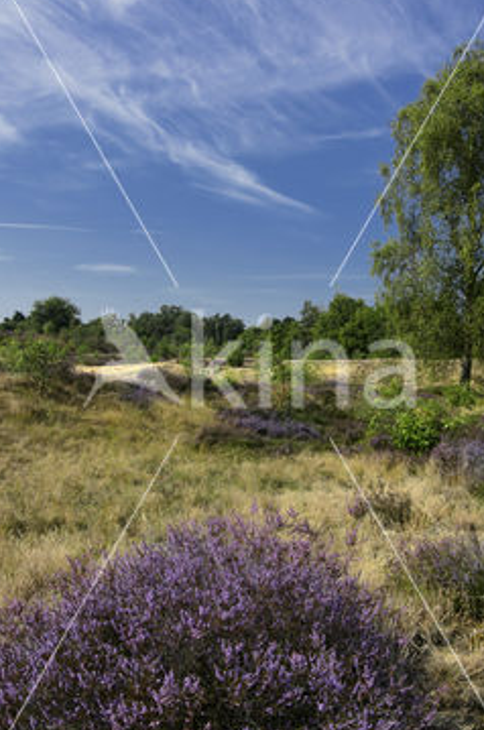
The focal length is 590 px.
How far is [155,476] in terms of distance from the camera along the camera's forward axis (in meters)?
11.2

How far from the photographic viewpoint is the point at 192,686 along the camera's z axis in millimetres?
2457

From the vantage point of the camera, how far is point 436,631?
4295mm

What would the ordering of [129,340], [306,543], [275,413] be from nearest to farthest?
1. [306,543]
2. [275,413]
3. [129,340]

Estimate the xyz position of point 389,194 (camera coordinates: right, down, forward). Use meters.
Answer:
(7.07, -8.17, 27.90)

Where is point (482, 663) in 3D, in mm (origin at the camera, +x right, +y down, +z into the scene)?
(1535, 1901, 3712)

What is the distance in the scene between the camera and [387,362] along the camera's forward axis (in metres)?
30.0

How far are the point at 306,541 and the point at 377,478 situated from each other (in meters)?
7.05

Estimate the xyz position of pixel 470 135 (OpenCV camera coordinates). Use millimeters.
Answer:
(10171, -10194, 25798)

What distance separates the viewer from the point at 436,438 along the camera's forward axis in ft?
44.1

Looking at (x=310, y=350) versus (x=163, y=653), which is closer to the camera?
(x=163, y=653)

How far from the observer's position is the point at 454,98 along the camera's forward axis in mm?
25618

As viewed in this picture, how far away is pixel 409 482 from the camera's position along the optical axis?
391 inches

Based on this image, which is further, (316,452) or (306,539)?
(316,452)

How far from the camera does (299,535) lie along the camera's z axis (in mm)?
4307

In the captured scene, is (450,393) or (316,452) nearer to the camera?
(316,452)

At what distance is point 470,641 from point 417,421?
9798 mm

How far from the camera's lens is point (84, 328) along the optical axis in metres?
33.0

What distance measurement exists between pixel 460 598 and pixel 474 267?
77.7 ft

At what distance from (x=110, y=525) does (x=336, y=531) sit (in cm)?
298

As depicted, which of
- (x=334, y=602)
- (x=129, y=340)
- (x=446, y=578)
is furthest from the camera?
(x=129, y=340)

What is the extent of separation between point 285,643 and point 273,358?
23.0 meters

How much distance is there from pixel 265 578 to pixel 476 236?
25.8 meters
